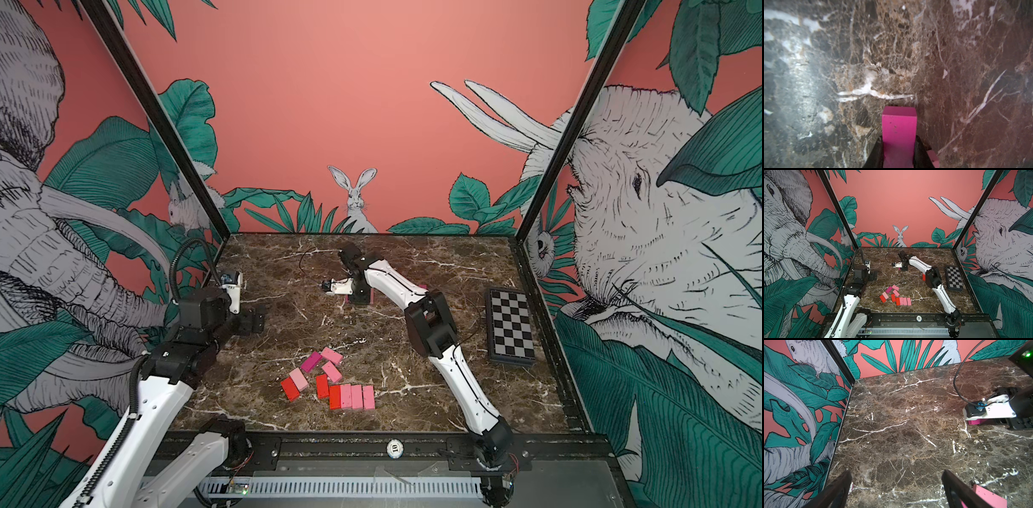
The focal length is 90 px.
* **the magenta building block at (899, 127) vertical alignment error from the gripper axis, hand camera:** Up by 22 millimetres
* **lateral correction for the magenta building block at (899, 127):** Right by 1 millimetre
